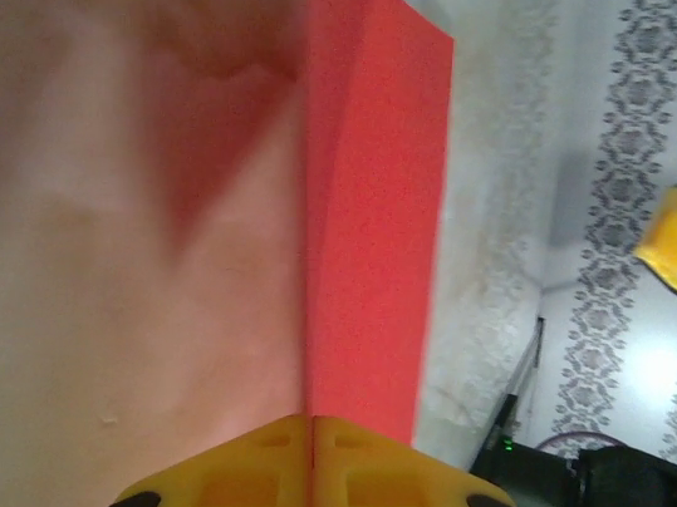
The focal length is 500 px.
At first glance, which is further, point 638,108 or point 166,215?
point 638,108

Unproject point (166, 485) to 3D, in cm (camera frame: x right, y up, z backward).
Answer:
(-2.3, -3.1, -6.5)

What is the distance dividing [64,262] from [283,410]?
0.272 feet

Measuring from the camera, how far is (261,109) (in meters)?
0.112

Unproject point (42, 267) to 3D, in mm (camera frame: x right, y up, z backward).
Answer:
(-45, -2, -72)

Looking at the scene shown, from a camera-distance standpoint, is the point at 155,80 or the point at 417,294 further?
the point at 417,294

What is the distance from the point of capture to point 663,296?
653 mm

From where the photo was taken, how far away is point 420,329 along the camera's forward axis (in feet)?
0.774

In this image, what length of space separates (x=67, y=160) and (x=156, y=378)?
0.046m

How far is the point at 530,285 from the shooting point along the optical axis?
550 mm

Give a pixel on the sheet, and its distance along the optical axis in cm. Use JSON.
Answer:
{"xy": [373, 207], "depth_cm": 17.1}

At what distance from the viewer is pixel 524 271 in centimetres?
49.8

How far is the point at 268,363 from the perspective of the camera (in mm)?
129

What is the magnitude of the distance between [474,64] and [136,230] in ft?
0.693

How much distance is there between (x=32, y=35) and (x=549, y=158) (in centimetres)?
54.1

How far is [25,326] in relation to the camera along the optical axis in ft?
0.234

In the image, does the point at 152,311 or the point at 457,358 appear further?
the point at 457,358

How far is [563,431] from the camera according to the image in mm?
745
